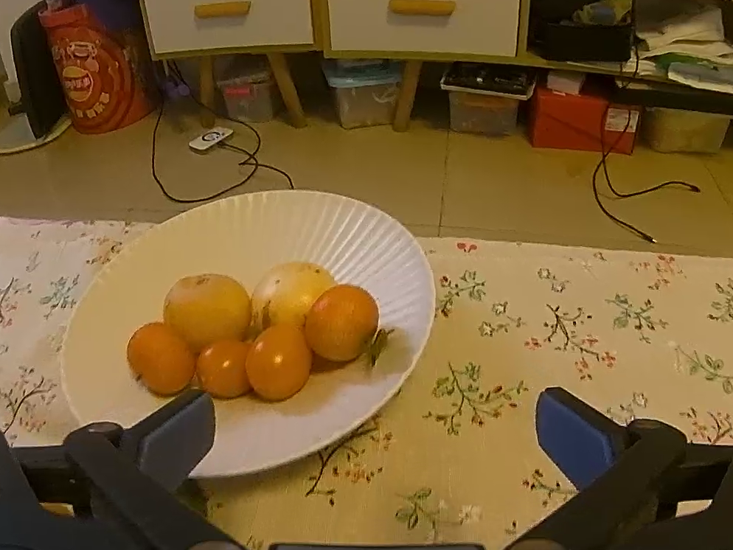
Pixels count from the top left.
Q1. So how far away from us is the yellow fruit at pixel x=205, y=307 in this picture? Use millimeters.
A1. Approx. 283 mm.

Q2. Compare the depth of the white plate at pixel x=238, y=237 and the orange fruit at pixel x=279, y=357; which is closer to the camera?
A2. The orange fruit.

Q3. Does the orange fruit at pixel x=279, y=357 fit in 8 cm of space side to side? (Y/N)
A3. Y.

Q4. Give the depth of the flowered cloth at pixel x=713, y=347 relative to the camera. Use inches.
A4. Approx. 11.6 in.

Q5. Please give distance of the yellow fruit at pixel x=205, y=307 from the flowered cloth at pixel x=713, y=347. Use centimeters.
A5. Approx. 30.3 cm.

